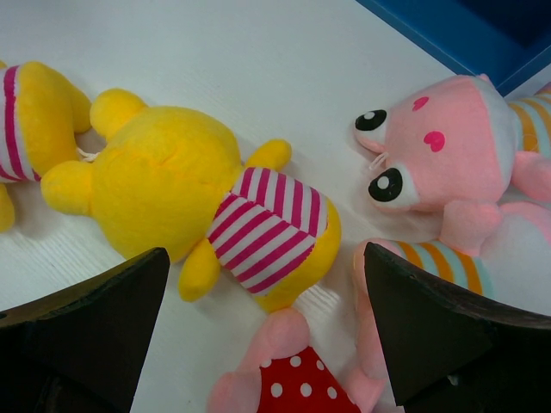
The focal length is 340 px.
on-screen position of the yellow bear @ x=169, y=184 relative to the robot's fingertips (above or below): above
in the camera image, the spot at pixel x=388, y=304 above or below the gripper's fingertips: below
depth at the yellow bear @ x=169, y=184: 212 mm
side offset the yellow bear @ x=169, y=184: 62 mm left
